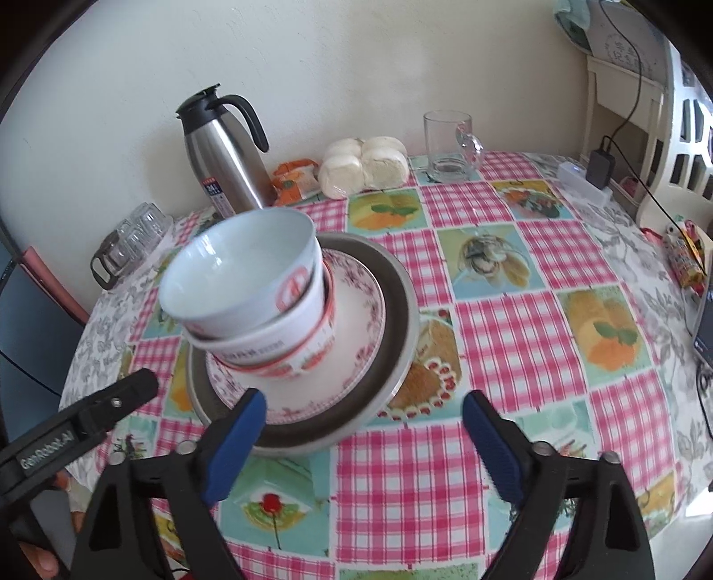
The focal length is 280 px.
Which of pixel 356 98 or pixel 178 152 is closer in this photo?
pixel 356 98

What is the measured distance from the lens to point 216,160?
365 millimetres

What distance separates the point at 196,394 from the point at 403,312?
20.0cm

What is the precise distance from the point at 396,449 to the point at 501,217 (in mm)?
325

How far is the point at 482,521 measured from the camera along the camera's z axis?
156mm

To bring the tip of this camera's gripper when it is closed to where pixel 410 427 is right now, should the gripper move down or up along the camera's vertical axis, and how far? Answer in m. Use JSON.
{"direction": "down", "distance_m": 0.060}

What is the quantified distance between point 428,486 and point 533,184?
476mm

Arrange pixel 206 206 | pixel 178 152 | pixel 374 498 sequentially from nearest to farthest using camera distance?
pixel 374 498 → pixel 178 152 → pixel 206 206

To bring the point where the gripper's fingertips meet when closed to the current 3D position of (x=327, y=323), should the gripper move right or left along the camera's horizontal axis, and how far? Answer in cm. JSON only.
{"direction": "left", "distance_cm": 2.5}

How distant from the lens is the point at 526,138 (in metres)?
0.449

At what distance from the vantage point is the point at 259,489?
0.206 m

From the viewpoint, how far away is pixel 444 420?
0.215 metres

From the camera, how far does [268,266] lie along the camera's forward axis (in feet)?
0.612

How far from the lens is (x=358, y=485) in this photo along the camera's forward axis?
198 millimetres

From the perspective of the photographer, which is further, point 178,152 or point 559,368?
point 178,152

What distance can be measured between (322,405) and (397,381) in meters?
0.058

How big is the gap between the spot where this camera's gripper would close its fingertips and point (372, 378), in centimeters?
6.4

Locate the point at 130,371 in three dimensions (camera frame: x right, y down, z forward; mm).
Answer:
(-379, 94, 325)

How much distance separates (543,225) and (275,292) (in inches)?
14.56

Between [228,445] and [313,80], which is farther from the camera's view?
[313,80]

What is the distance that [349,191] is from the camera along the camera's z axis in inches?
16.53

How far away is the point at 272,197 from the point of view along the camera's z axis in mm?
481

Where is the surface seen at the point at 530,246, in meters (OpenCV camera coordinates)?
(0.217, -0.087, 0.296)

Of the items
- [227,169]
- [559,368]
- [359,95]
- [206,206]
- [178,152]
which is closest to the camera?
[559,368]

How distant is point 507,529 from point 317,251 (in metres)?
0.255

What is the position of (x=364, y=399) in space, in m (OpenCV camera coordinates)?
(0.002, 0.059, 0.184)

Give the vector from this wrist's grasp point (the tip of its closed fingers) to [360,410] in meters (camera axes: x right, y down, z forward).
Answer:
(-0.002, 0.028, 0.048)
